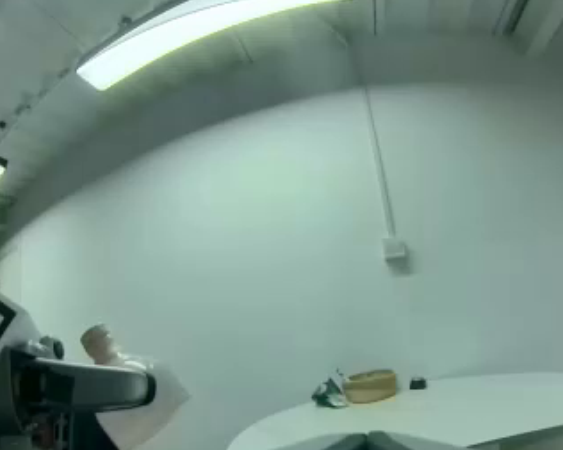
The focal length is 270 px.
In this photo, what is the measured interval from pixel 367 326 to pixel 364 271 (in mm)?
239

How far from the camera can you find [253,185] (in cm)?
138.6

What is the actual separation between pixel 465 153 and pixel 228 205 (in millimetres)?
1159

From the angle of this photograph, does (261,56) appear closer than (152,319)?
No

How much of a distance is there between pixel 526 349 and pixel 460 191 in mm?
782

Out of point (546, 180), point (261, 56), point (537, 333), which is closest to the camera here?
point (537, 333)

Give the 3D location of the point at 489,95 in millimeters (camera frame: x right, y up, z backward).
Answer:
(992, 746, -1122)

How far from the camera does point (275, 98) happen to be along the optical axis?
4.943ft

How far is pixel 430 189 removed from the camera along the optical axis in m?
1.090

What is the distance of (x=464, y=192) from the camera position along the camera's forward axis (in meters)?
1.035

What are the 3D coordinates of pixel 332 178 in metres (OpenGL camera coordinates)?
(0.226, 0.218, -1.255)

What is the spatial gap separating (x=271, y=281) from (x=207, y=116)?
106.1cm

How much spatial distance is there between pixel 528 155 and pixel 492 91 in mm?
401

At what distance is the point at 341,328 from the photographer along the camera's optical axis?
105.6cm

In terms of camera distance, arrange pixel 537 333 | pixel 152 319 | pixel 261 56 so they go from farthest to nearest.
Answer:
pixel 261 56, pixel 152 319, pixel 537 333

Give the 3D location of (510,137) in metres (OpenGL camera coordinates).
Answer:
(1.051, 0.501, -1.027)

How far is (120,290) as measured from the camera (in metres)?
1.554

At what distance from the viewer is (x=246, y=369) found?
115.3cm

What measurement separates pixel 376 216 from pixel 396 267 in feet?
0.801

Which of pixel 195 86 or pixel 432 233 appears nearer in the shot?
pixel 432 233

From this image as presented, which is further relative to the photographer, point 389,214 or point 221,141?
point 221,141

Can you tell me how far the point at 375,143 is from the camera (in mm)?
1236

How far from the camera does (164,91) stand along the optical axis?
1.868 m
